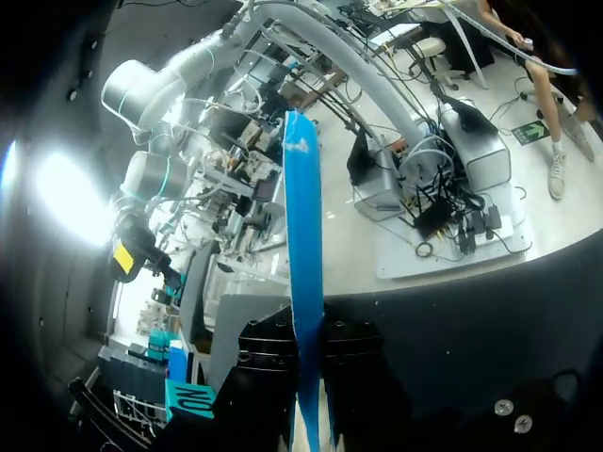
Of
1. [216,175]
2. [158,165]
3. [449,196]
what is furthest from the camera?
[216,175]

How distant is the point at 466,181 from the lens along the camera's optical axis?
0.656 metres

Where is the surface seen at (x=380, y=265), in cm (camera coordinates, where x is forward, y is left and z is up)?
(94.7, -36.9, -17.4)

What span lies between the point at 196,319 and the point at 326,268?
89.8cm

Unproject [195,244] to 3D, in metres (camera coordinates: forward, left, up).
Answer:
(2.998, 1.879, -0.236)

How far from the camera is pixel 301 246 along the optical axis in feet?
0.242

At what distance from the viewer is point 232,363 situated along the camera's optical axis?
0.392 metres

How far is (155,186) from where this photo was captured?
362 mm

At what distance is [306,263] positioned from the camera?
2.98 inches

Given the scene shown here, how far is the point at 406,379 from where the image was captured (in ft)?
0.439

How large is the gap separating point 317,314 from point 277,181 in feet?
6.127

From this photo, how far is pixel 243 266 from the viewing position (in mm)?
1283

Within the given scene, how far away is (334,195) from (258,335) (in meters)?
1.567

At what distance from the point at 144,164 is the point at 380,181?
2.834ft

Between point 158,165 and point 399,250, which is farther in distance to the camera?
point 399,250

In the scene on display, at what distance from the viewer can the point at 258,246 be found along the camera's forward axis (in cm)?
214.6

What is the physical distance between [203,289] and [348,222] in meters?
1.036

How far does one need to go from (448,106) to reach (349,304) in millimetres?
936

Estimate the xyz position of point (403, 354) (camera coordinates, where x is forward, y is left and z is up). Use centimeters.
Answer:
(15.2, -9.6, -12.3)

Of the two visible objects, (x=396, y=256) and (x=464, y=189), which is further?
(x=396, y=256)

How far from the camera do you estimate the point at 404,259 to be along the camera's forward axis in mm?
846

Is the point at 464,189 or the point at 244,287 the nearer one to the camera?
the point at 464,189

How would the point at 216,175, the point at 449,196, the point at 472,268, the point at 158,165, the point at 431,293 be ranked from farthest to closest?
the point at 216,175 → the point at 449,196 → the point at 472,268 → the point at 158,165 → the point at 431,293
